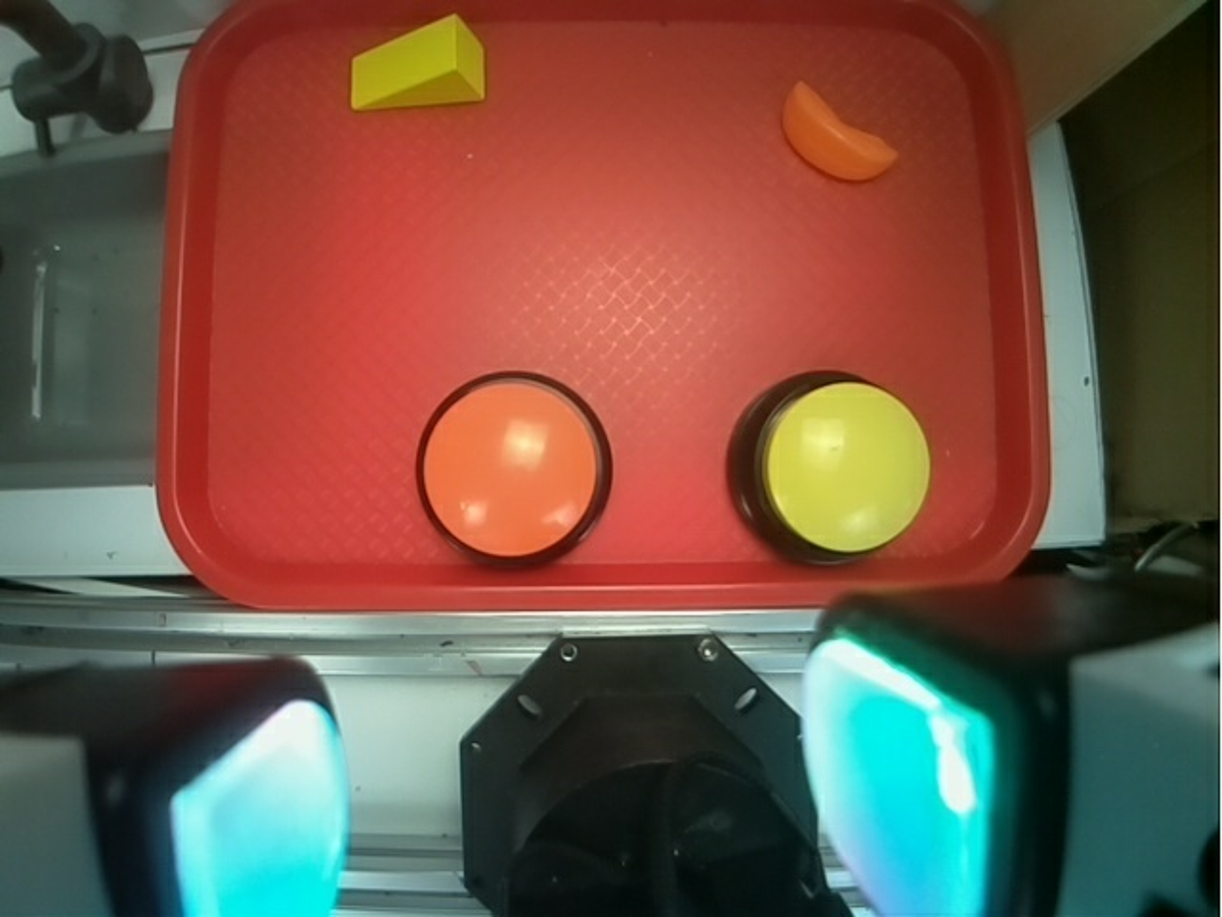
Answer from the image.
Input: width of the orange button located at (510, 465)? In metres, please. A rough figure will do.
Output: 0.08 metres
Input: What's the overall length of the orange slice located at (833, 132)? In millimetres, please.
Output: 56 millimetres
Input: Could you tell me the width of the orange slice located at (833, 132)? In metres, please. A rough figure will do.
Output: 0.02 metres
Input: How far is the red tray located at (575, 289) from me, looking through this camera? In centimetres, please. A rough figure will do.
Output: 29 centimetres
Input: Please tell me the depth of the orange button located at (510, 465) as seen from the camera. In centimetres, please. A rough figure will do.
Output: 25 centimetres
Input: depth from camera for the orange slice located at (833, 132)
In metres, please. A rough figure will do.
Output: 0.28 metres
